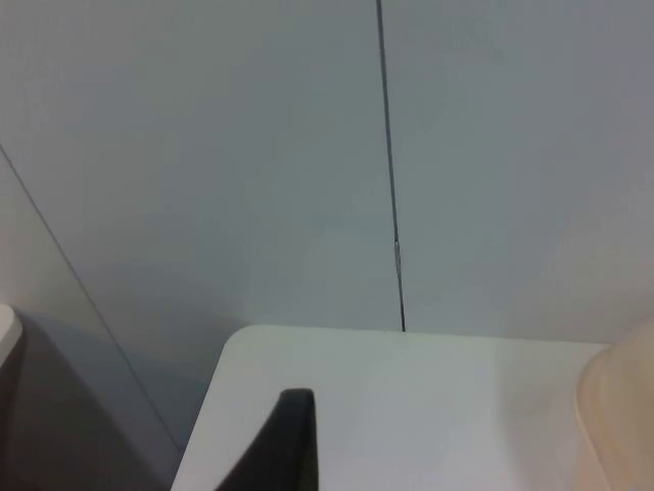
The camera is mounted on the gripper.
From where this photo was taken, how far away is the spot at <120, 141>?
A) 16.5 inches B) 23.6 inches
B

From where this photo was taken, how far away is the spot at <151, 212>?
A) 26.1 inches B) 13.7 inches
A

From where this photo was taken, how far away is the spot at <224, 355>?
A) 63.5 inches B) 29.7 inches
B

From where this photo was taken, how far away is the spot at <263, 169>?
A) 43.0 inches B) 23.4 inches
B

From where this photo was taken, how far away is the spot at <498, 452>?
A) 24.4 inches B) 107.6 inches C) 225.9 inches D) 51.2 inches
A

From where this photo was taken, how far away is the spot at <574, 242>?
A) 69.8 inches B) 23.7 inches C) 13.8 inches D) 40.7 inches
B

